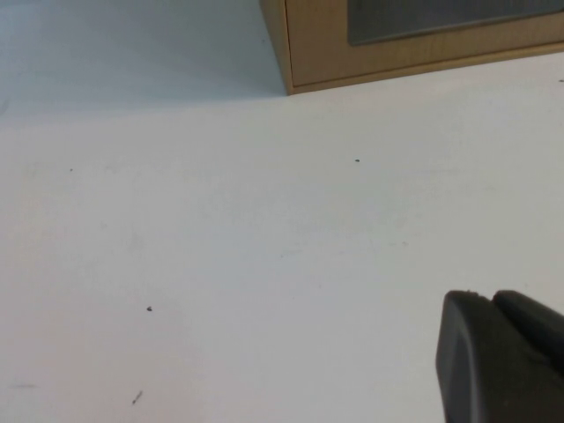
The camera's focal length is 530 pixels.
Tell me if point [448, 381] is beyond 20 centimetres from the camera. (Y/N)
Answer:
N
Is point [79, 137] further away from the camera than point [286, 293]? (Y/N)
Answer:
Y
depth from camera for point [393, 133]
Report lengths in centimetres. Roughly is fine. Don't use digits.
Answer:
thirty-eight centimetres
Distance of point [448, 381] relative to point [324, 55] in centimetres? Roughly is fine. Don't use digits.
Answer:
thirty-two centimetres
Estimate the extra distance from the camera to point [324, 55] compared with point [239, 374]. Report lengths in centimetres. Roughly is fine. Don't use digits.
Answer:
fourteen centimetres
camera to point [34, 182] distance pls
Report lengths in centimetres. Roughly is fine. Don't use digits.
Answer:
thirty-seven centimetres
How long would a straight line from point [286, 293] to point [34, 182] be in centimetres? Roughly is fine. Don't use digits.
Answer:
twenty centimetres
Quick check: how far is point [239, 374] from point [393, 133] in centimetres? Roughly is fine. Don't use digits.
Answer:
twenty-one centimetres
